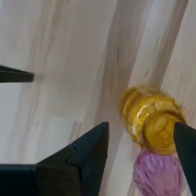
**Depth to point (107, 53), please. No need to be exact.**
23 centimeters.

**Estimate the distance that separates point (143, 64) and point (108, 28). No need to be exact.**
6 centimeters.

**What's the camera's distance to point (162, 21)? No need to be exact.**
22 centimeters.

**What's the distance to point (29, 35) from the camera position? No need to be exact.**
24 centimeters.

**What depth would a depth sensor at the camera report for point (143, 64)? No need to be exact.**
23 centimeters.

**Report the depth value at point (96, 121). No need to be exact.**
24 centimeters.

